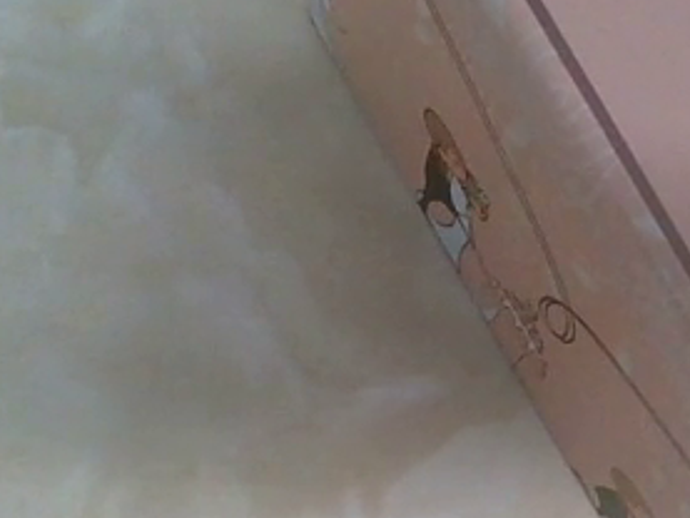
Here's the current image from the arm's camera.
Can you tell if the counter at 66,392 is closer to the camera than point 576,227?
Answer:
No
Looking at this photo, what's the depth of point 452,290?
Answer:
7.2 in
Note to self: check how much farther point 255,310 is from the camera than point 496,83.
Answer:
2.2 in
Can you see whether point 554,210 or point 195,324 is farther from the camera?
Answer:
Point 195,324
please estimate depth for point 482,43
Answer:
4.8 in
